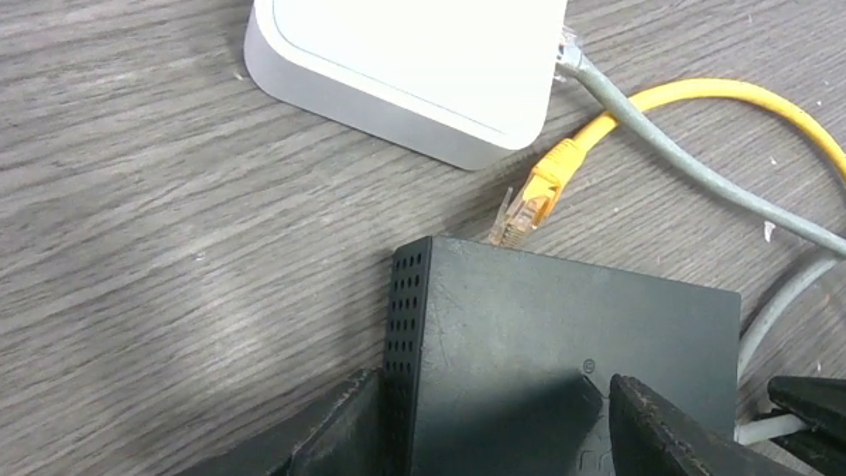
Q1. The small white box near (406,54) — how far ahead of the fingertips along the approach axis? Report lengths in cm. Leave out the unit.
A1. 4.7

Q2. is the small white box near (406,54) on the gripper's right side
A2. No.

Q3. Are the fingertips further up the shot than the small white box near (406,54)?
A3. No.

